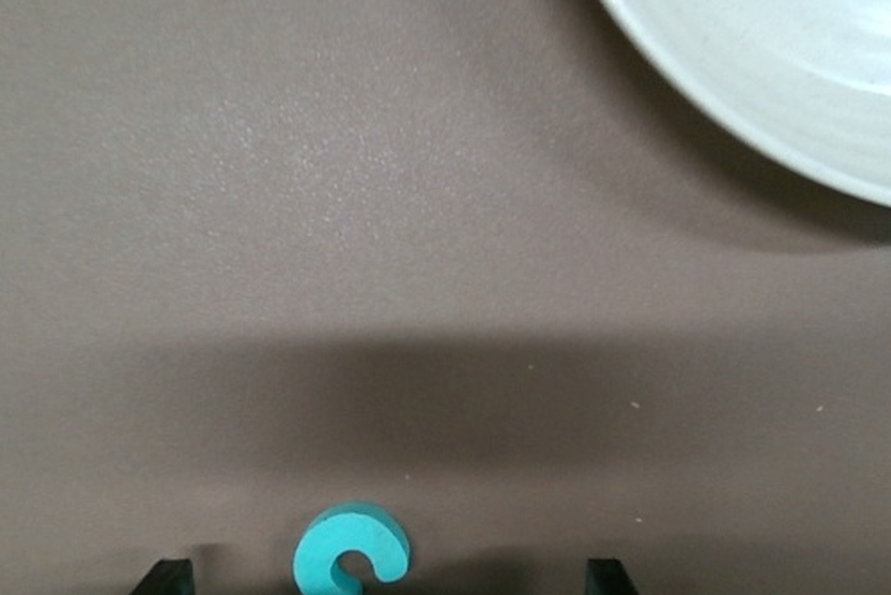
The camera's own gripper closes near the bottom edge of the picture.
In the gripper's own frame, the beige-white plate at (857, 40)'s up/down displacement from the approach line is 124mm up.
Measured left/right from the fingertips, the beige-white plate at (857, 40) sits 105mm to the right.
